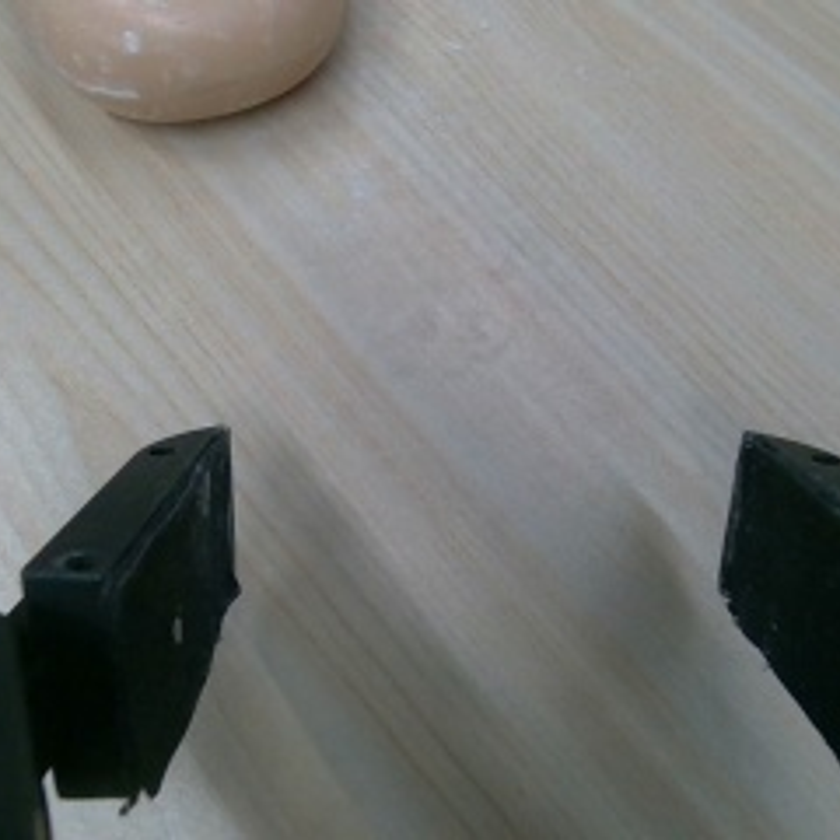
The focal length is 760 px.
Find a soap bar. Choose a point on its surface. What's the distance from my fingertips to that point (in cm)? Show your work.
Where the fingertips would meet: pixel (464, 463), depth ≈ 11.2 cm
Soap bar: pixel (173, 61), depth ≈ 11.6 cm
Forward = object depth - fingertip depth = 11.6 - 11.2 = 0.4 cm
Right of the fingertips ≈ -4.4 cm
Down from the fingertips ≈ -6.1 cm
Distance = √(forward² + right² + down²) = √(0.4² + (-4.4)² + (-6.1)²) = 7.5 cm
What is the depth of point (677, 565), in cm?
11.5
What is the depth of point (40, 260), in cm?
12.8
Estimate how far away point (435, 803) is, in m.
0.11
